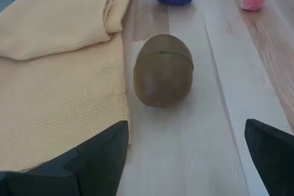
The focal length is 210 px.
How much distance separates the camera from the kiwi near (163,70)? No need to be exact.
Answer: 16 cm
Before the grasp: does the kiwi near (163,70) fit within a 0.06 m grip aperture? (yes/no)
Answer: yes
